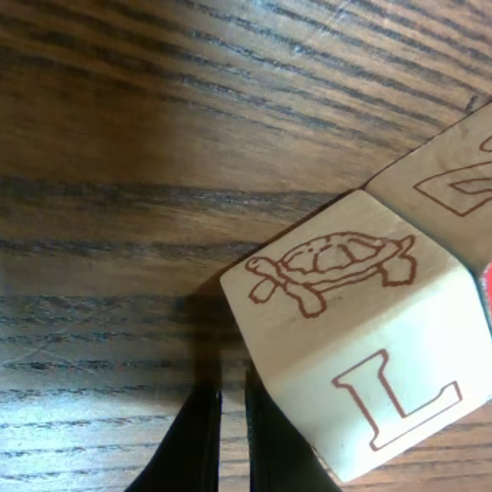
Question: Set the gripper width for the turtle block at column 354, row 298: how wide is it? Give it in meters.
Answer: Maybe 0.032 meters.

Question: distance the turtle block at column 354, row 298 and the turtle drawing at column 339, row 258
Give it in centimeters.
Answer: Straight line: 0.9 centimeters.

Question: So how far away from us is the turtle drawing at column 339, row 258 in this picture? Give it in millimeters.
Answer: Somewhere near 71 millimeters.

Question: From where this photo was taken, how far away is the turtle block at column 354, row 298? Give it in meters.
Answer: I'd say 0.064 meters.

